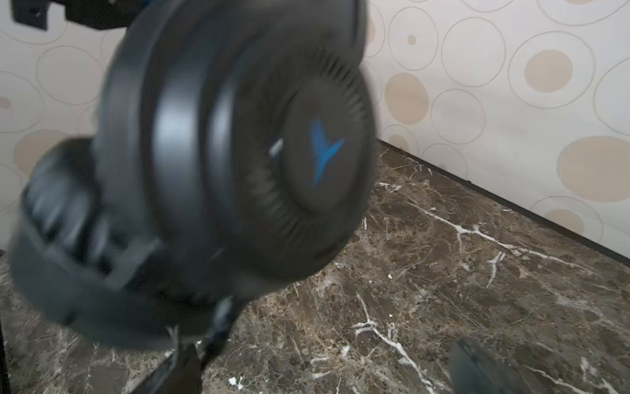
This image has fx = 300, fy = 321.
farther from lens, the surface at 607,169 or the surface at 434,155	the surface at 434,155
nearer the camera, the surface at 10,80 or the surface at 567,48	the surface at 567,48
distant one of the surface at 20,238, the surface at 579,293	the surface at 579,293
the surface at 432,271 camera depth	45.6 cm
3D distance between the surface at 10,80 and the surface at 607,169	97.8 cm
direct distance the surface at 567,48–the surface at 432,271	33.9 cm
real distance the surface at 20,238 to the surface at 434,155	64.3 cm
